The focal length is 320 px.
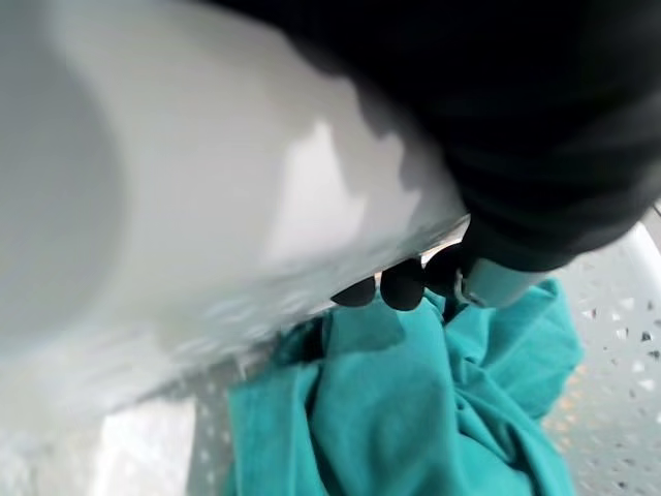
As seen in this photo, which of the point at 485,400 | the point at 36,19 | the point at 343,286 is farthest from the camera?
the point at 485,400

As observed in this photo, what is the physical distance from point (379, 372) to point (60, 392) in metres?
0.10

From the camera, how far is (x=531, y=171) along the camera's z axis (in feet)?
0.18

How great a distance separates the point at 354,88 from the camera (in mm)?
55

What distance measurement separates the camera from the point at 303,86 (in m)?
0.05

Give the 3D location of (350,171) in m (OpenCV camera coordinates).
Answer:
(0.002, -0.017, 0.057)

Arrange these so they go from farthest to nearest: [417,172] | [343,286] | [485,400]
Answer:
[485,400] > [343,286] > [417,172]

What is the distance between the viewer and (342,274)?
0.277ft

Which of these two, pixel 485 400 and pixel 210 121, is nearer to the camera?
pixel 210 121

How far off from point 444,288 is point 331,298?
1.57 inches

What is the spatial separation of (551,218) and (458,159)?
0.02 meters

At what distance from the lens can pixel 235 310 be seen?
70 millimetres

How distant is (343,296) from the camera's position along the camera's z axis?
0.358ft

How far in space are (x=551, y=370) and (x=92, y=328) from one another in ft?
0.67

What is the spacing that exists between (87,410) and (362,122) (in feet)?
0.44

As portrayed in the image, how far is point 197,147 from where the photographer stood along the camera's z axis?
0.151ft

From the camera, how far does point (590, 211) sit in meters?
0.06

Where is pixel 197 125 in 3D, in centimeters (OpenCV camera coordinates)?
(-2.0, -2.0, 4.6)

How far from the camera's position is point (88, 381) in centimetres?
7.1

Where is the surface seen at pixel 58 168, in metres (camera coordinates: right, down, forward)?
(-0.036, -0.013, 0.041)

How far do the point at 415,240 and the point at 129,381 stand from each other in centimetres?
9.6

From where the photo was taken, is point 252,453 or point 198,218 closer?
point 198,218

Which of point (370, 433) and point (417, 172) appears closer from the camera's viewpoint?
point (417, 172)
